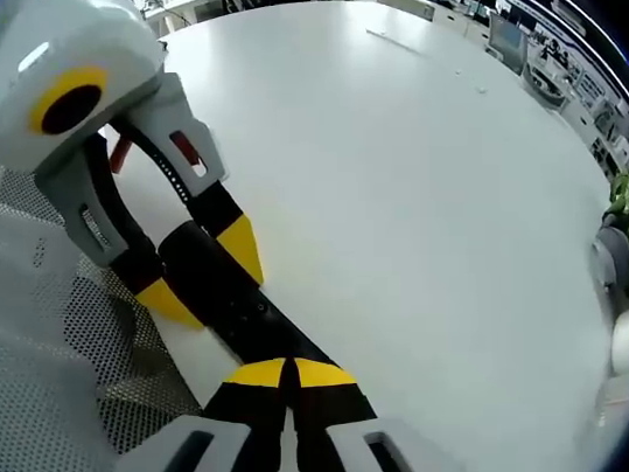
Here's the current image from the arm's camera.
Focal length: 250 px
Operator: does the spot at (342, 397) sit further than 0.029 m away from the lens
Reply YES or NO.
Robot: YES.
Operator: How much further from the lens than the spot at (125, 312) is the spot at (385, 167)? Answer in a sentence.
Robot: Depth difference is 0.074 m.
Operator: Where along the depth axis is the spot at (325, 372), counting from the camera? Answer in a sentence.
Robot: That's 0.088 m.
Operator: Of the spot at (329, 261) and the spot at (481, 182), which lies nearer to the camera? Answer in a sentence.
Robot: The spot at (329, 261) is the nearer one.
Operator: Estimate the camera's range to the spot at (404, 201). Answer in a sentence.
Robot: The spot at (404, 201) sits about 0.194 m away.
